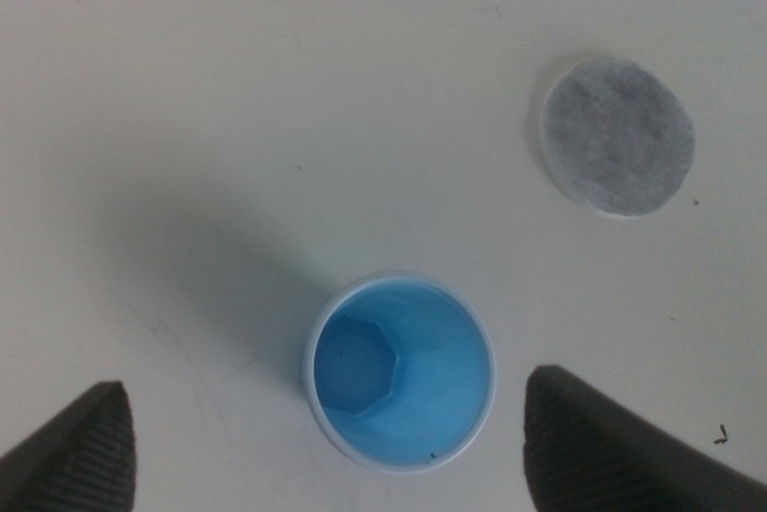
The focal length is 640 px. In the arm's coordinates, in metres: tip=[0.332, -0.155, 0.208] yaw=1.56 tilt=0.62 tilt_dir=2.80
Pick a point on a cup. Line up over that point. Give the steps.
Cup: pixel (399, 364)
Spot straight below the gripper: (241, 403)
Error right in the picture ≈ 0.072 m
Error up in the picture ≈ 0.014 m
Picture right, in the arm's axes = (cos(yaw), sin(yaw)) = (cos(1.56), sin(1.56)) = (0.011, 1.000)
Picture up, in the arm's axes = (-sin(yaw), cos(yaw)) = (-1.000, 0.011)
Move = error right * picture right + error up * picture up = 0.072 * (0.011, 1.000) + 0.014 * (-1.000, 0.011) = (-0.013, 0.072) m
New position = tip + move = (0.332, -0.155) + (-0.013, 0.072) = (0.319, -0.083) m
Distance to move = sqrt((-0.013)^2 + 0.072^2) = 0.073 m
Lined up to begin with (within 0.02 m)? 0.073 >= 0.02, so no
